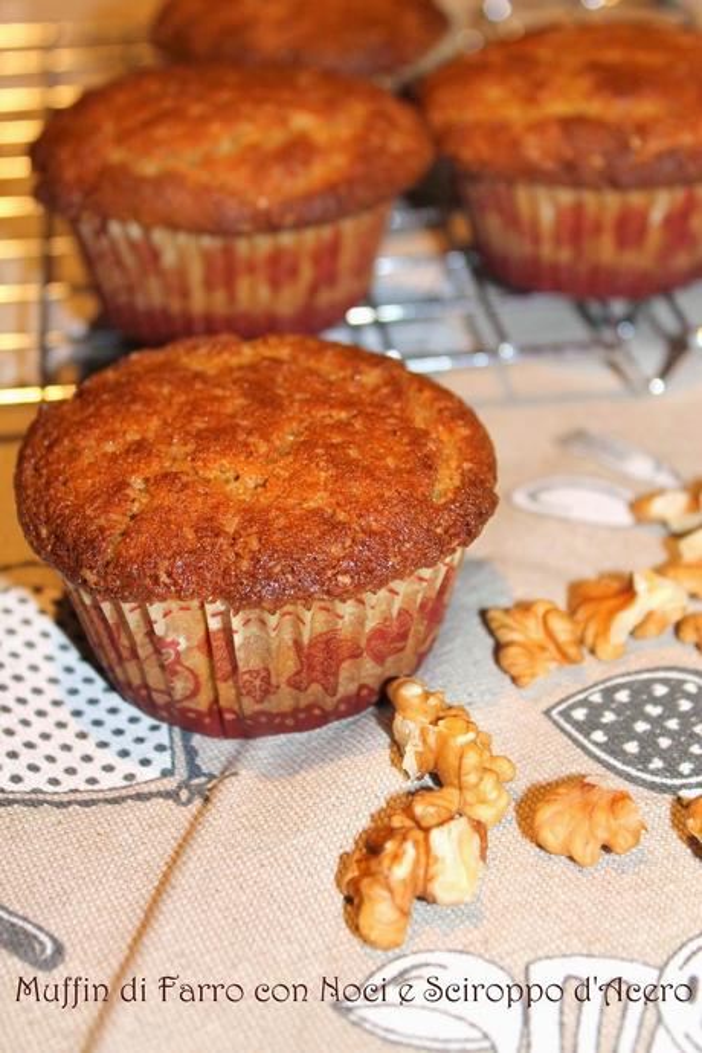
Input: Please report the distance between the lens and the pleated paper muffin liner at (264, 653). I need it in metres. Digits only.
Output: 0.332
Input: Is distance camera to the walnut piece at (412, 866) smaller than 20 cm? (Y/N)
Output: N
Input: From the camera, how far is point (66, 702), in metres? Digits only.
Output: 0.350
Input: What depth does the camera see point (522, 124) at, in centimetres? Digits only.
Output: 43.6
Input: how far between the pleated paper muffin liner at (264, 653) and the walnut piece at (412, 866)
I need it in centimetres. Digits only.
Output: 4.8
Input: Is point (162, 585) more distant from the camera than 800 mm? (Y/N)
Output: N
